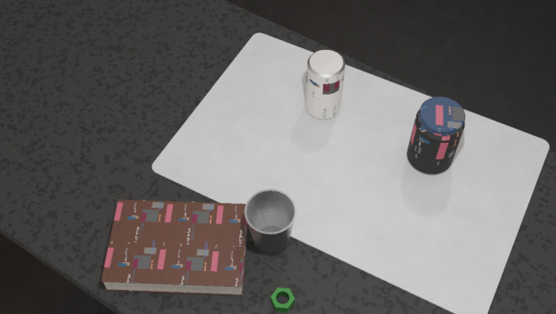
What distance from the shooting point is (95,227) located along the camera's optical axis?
1114 mm

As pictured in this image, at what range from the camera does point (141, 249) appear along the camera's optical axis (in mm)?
1051

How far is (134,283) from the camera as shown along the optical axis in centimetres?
102.3

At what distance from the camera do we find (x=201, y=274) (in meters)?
1.026

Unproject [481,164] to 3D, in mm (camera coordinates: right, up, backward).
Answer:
(358, -13, -1178)

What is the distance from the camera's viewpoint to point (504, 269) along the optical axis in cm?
106.5

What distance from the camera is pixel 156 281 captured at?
1020 mm

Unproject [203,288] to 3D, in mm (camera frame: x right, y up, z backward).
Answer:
(-114, -203, -1029)

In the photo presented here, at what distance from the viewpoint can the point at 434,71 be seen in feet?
7.408

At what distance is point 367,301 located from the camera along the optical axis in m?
1.035

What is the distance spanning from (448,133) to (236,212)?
0.364 m

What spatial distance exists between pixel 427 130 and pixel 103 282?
564 mm

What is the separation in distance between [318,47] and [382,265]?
1.614ft

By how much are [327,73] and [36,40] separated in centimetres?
63.2

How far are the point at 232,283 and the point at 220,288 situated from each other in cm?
2.3

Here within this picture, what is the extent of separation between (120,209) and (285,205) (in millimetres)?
272

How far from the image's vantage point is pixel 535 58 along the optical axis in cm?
228.7

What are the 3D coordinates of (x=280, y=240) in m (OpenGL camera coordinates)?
(0.004, -0.129, -1.030)
